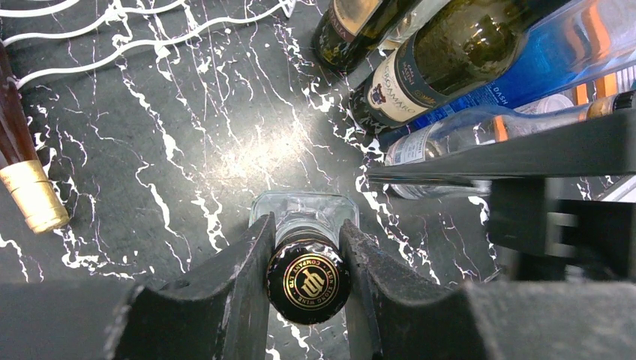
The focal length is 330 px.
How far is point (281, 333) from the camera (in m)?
0.372
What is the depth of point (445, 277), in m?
0.440
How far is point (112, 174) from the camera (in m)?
0.338
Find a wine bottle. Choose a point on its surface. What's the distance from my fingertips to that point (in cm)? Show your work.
Where the fingertips would meet: at (306, 221), depth ≈ 14.9 cm
Wine bottle: at (462, 50), depth ≈ 24.6 cm
Ahead = object depth − fingertip depth = 24.6 − 14.9 = 9.7 cm
Right of the fingertips ≈ 11.7 cm
Down from the fingertips ≈ -11.9 cm
Total distance = √(ahead² + right² + down²) = √(9.7² + 11.7² + (-11.9)²) = 19.3 cm
